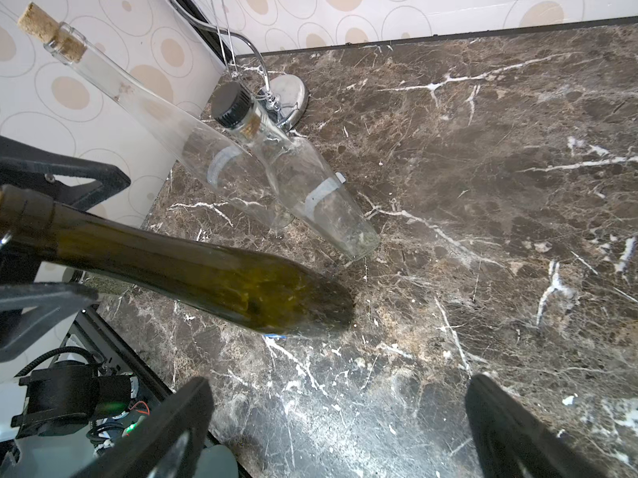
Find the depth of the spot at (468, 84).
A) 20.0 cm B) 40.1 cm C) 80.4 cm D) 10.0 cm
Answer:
B
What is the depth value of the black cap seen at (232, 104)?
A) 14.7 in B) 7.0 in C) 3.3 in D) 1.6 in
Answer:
B
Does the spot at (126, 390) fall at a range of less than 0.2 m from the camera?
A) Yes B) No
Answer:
B
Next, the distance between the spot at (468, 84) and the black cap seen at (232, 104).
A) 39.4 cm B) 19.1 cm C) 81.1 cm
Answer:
A
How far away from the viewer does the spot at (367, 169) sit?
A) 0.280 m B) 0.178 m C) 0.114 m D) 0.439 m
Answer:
D
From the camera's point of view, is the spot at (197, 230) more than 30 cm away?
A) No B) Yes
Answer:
B
